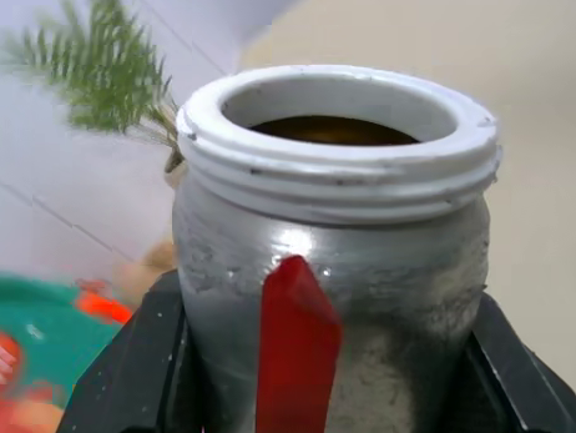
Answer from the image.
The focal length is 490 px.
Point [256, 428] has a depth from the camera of 6.4 centimetres.
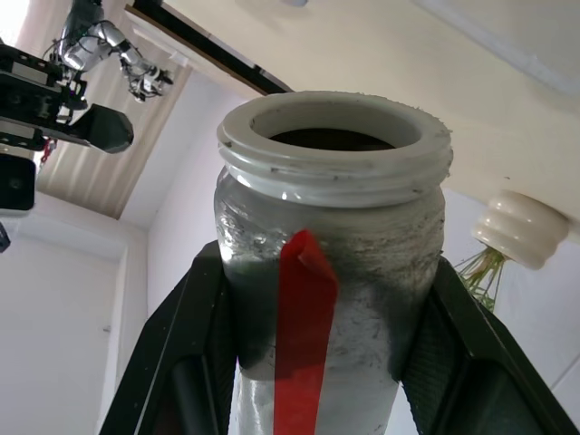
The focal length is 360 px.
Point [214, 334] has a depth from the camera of 6.2 centimetres.
